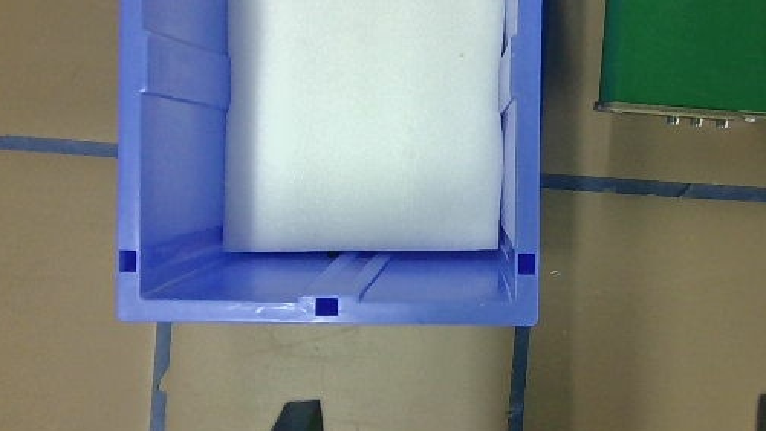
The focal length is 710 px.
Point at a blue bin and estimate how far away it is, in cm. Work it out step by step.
Location: (178, 277)
Endpoints: (120, 54), (538, 59)
Apparent size = sqrt((538 - 120)^2 + (59 - 54)^2) = 418 px
Real size: about 20.1 cm
Depth = focal length * real size / apparent size = 710 * 20.1 / 418 = 34.1 cm
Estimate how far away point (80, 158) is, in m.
0.477
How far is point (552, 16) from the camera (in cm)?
47.6
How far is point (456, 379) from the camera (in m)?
0.479
